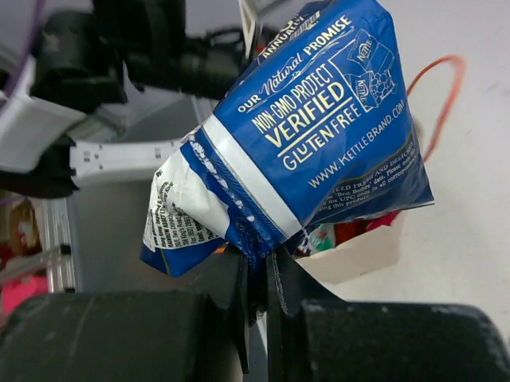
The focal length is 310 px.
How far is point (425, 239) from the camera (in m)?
0.517
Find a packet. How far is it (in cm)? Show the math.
Location: (311, 135)
Edge pixels: (153, 178), (405, 91)
Apparent size = sqrt((405 - 153)^2 + (178 - 91)^2) = 267 px
Actual size ≈ 9.5 cm
Depth = focal length * actual size / apparent size = 310 * 9.5 / 267 = 11.0 cm
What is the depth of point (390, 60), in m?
0.104
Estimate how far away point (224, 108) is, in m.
0.102
